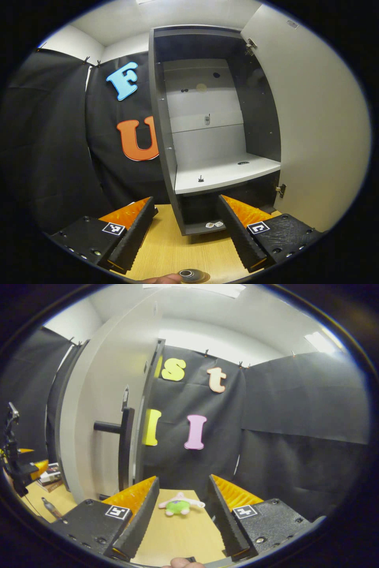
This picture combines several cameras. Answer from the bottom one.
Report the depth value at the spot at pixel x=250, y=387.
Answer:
I'd say 1047 mm.
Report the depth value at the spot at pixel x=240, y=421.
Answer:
I'd say 1064 mm.
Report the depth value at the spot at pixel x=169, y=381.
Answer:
I'd say 1036 mm.
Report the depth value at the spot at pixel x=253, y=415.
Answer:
I'd say 965 mm.
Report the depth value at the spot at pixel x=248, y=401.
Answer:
I'd say 1037 mm.
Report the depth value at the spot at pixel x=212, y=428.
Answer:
I'd say 1023 mm.
